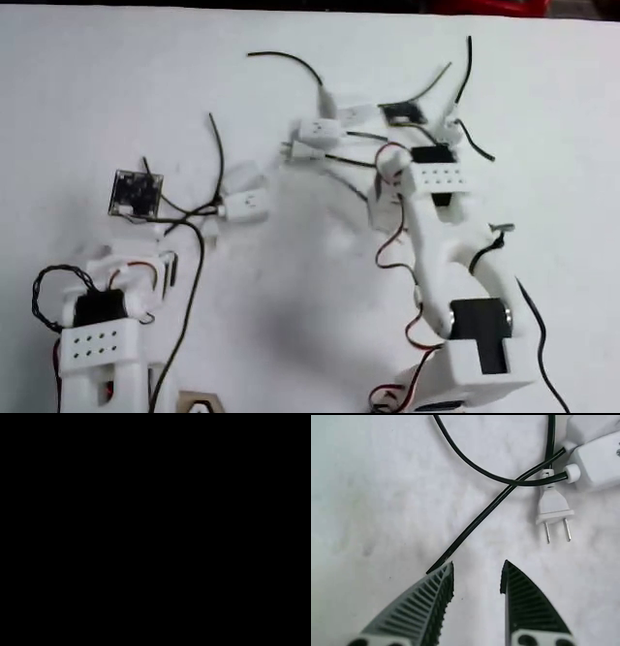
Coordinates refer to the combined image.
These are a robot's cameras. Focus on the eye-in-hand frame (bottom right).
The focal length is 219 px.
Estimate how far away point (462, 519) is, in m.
0.145
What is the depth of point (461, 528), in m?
0.145
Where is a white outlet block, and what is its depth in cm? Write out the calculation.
Location: (600, 458)
Endpoints: (590, 441), (606, 487)
Size in pixels = sqrt((606 - 590)^2 + (487 - 441)^2) = 49 px
Real size: about 2.6 cm
Distance = focal length * real size / size in pixels = 219 * 2.6 / 49 = 11.6 cm
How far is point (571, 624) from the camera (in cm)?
13.2
